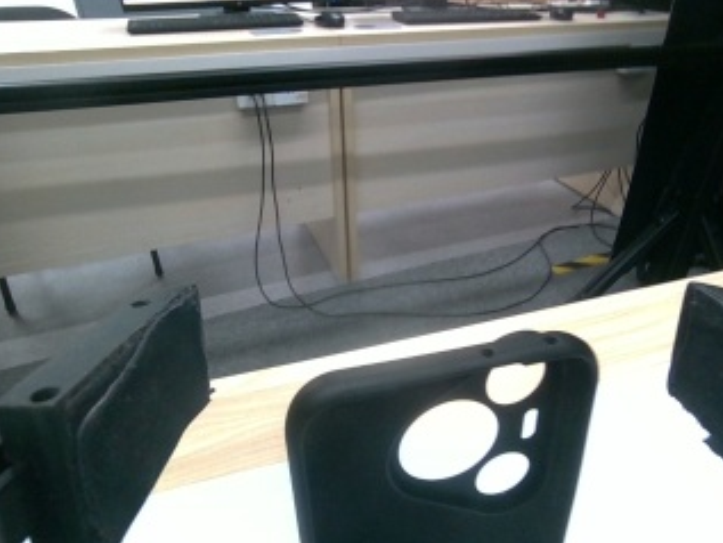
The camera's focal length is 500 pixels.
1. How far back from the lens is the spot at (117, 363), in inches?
2.7 in
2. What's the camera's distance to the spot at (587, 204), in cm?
210.2 cm
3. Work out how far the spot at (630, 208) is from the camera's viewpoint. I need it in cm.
138.0 cm
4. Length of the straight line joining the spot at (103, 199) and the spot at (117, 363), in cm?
128.8 cm
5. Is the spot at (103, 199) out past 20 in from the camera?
yep
